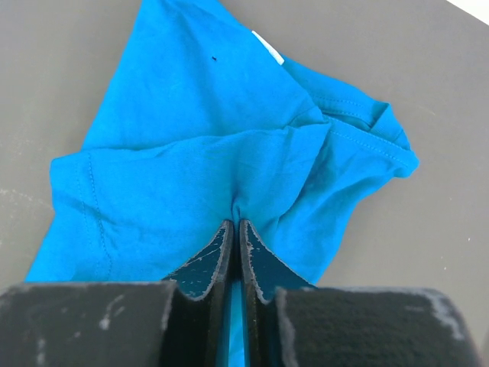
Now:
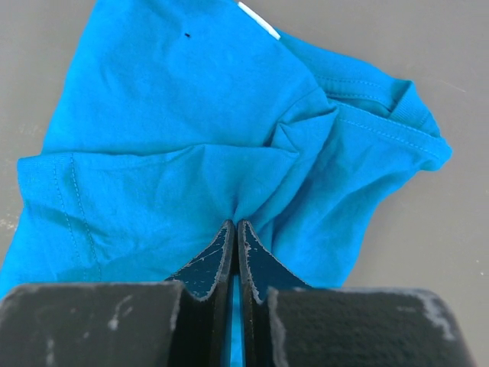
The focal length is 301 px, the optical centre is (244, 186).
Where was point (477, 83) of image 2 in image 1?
[443, 108]
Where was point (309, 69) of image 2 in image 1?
[306, 89]
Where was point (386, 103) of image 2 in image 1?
[368, 120]
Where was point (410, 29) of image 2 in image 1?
[390, 61]
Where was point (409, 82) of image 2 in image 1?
[387, 105]
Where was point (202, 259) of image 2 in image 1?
on the gripper
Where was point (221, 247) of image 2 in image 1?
on the gripper
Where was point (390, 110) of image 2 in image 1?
[370, 126]
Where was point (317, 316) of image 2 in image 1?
on the gripper
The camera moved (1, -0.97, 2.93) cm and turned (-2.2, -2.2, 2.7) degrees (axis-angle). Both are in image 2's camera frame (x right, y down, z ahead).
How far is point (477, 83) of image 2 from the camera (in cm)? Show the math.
Same point in image 1: (443, 108)
Lens distortion: small
Without the rotation = (443, 108) rotated by (2.2, 2.2, -2.7) degrees = (458, 83)
Shift in x = 458 - 477 = -19 px
Pixels from centre = 458 - 244 = 214 px
Depth = (focal length * move right - pixels from centre * move ahead) / shift = (301 * 1 - 214 * 2.93) / (-19) = (301 - 627.02) / (-19) = -326.02 / (-19) = 17.2 cm
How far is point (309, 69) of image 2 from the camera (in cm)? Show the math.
Same point in image 1: (306, 89)
Lens distortion: small
Without the rotation = (306, 89) rotated by (2.2, 2.2, -2.7) degrees = (314, 72)
Shift in x = 314 - 309 = 5 px, too small to triangulate
Depth by eye: about 16.0 cm
